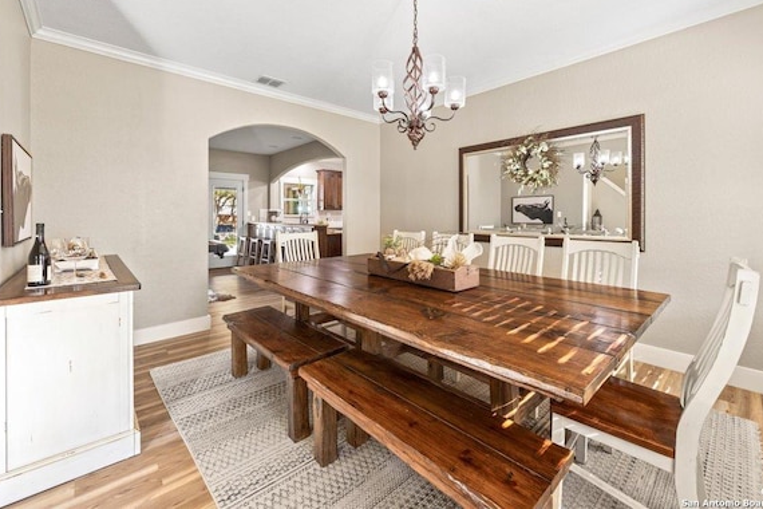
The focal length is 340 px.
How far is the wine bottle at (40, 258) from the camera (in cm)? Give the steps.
Endpoints: (40, 222), (38, 286)
Actual size: about 31.8 cm
Size in pixels = sqrt((40 - 38)^2 + (286 - 222)^2) = 64 px
Depth = focal length * actual size / size in pixels = 340 * 31.8 / 64 = 168.9 cm
